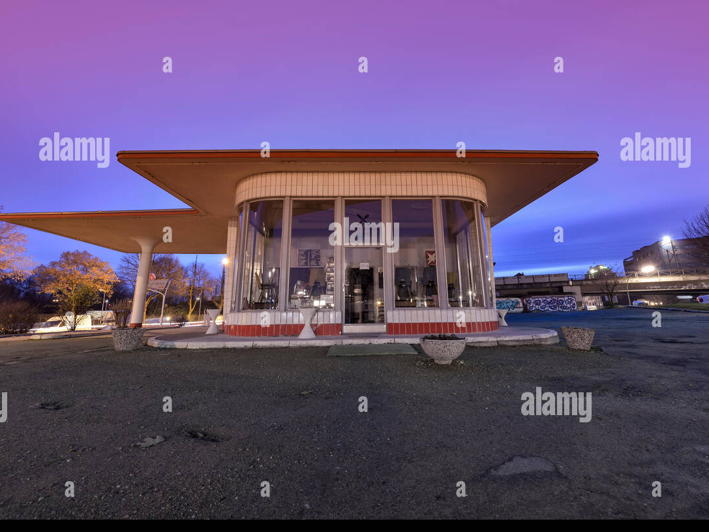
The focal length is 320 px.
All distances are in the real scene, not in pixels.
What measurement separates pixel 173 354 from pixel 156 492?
20.9 ft

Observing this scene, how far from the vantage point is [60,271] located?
1268 inches

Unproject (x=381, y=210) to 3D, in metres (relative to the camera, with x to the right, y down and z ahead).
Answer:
(0.92, -1.88, 10.73)

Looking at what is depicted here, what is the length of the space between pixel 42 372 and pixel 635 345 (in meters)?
13.4

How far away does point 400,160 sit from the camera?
9770mm

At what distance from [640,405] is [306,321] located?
7516 mm

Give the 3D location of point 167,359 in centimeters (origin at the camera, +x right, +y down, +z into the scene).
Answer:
(-408, 206, 717)

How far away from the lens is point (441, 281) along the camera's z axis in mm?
10408

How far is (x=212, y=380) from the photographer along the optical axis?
543 cm

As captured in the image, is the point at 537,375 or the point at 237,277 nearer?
the point at 537,375

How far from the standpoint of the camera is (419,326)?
393 inches

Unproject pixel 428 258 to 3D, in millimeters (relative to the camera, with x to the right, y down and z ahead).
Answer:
(2498, -252, 10684)

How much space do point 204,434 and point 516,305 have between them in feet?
180

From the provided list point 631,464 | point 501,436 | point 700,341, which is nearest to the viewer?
point 631,464

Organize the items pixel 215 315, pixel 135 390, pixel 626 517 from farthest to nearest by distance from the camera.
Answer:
pixel 215 315 > pixel 135 390 > pixel 626 517

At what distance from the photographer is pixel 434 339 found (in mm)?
6154

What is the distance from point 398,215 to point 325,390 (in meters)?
7.30

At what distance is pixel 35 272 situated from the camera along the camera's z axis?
30700 mm

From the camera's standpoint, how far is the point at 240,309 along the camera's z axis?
36.0ft

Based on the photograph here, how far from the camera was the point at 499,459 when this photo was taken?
2.64 metres

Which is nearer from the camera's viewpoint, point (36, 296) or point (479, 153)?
point (479, 153)

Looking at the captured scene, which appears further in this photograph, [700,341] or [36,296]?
[36,296]

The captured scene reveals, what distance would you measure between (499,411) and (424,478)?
1.90m
